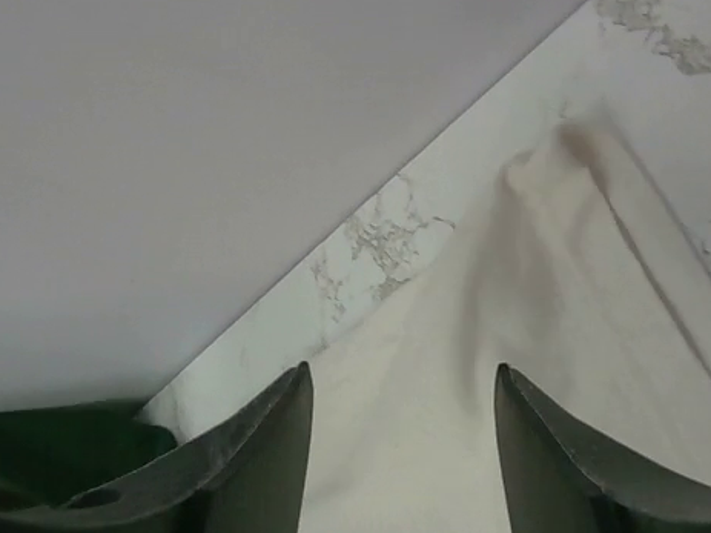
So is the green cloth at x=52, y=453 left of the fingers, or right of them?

left

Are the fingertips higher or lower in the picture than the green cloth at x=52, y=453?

higher

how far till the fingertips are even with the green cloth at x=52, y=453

12.7cm

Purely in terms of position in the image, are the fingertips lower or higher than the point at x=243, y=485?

higher

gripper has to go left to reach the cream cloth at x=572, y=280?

no

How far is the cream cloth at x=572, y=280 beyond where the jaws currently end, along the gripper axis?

7.8cm

